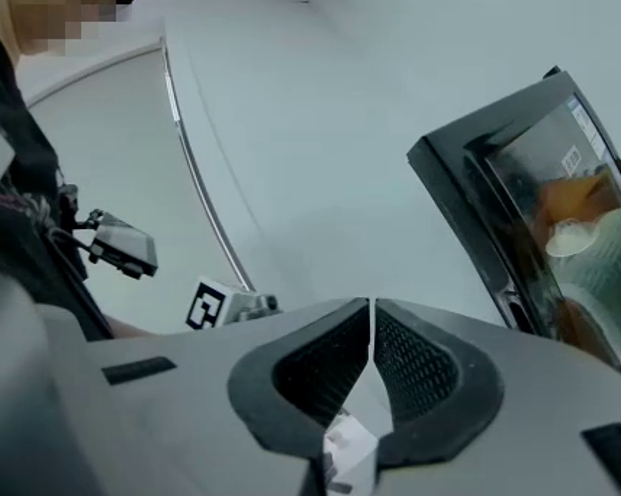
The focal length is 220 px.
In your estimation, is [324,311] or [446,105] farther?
[446,105]

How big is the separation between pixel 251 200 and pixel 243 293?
1.887 feet

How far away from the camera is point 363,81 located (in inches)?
36.41

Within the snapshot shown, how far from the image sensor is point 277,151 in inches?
31.75

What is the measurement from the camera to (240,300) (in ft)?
0.799

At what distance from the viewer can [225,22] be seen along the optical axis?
89.6 centimetres

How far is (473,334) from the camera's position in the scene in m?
0.062

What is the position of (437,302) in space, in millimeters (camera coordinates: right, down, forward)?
(487, 240, 786)

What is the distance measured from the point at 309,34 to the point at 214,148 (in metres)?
0.983

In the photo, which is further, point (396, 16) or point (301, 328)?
point (396, 16)

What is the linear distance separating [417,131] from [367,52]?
1.967ft

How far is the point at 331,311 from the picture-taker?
0.097 metres

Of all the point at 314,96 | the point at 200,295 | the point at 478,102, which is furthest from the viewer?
the point at 314,96

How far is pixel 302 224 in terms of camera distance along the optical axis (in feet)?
2.550

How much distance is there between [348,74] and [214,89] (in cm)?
69.8

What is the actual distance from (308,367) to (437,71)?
46.36 inches

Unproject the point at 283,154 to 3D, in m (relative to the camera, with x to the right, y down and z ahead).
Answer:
(-0.116, -0.356, 0.809)

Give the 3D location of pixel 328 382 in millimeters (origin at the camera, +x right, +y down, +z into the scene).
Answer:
(5, 54, 86)

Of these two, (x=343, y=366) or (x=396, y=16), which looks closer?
(x=343, y=366)

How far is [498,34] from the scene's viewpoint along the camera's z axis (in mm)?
361

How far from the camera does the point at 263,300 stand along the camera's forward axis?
277 millimetres

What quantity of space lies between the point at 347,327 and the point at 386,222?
78.4 centimetres

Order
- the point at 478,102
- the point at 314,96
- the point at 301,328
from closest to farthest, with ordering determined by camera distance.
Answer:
the point at 301,328 < the point at 478,102 < the point at 314,96
